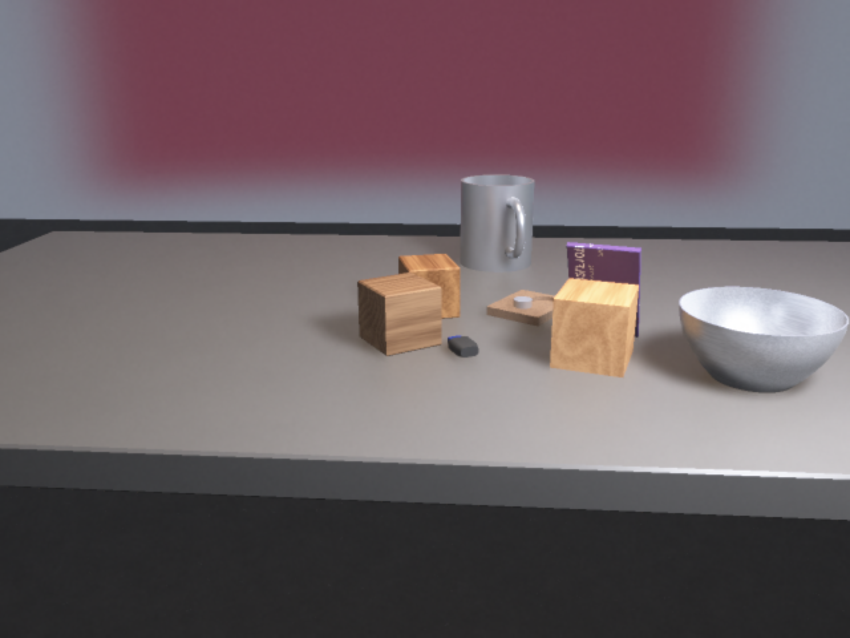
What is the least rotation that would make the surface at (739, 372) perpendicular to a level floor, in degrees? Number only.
34
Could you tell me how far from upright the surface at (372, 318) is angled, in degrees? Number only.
0
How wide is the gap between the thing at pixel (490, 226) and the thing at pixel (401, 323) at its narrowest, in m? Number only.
0.176
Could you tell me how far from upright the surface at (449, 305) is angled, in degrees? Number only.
0
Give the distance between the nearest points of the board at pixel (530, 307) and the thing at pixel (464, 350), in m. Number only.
0.075
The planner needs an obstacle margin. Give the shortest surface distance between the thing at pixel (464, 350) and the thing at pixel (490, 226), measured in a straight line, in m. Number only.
0.198
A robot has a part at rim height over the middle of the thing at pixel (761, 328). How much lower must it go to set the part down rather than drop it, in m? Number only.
0.047
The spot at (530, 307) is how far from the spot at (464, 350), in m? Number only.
0.118
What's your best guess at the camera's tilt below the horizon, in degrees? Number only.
19
